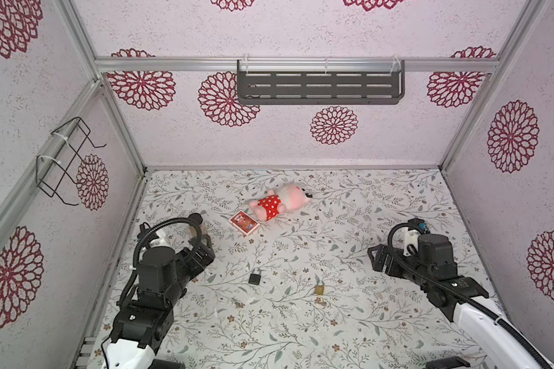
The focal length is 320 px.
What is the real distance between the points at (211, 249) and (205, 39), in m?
0.596
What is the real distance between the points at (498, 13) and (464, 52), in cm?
11.4
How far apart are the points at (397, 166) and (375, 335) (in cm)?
67.3
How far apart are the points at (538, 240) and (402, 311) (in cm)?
40.1
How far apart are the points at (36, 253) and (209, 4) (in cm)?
74.5
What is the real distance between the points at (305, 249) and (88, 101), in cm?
76.4
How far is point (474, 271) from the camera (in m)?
0.964
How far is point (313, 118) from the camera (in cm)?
112.7
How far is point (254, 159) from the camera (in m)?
1.258
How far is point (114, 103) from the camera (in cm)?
103.6
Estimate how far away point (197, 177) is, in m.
1.205
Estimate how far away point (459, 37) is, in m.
0.903
